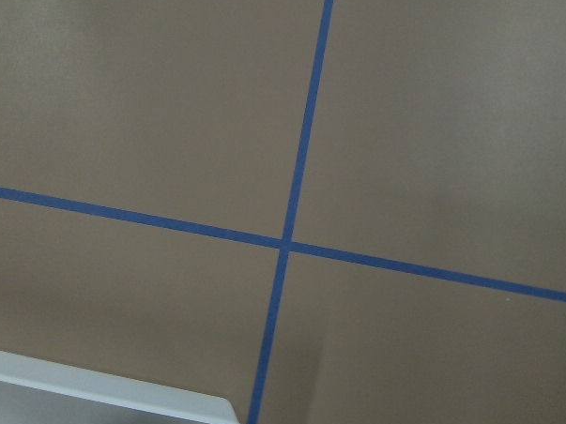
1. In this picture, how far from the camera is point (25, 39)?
roughly 44.0 centimetres
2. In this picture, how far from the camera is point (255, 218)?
roughly 44.0 centimetres
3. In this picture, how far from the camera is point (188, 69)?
roughly 45.4 centimetres
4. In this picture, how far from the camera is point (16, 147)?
roughly 42.4 centimetres
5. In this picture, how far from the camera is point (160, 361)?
roughly 41.0 centimetres
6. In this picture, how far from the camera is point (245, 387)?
roughly 41.4 centimetres
